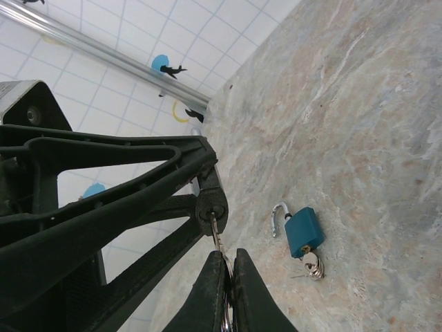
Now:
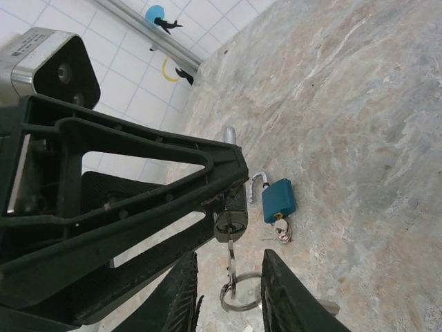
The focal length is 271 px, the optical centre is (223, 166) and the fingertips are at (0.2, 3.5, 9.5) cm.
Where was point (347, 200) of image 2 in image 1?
[380, 223]
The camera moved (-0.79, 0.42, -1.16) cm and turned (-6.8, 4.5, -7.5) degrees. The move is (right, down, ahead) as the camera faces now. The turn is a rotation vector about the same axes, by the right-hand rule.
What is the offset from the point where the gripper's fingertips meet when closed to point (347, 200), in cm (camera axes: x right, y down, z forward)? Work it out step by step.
Same point in image 1: (380, 223)
Lens distortion: small
With the camera's turn undone = (380, 223) rotated by (6.8, -4.5, 7.5) degrees = (344, 206)
Shift in y = 206 − 200 = 6 px, too small to triangulate
Depth ≈ 22.5 cm
Right of the camera = (x − centre x) × depth ÷ focal length = (347 − 223) × 22.5 ÷ 271 = 10.3 cm
Down from the camera = (y − centre y) × depth ÷ focal length = (200 − 166) × 22.5 ÷ 271 = 2.8 cm
From the fingertips = (right, down, depth) − fingertips = (10.3, 2.8, 22.5) − (0.2, 3.5, 9.5) = (10.1, -0.7, 13.0) cm
Between the fingers? no
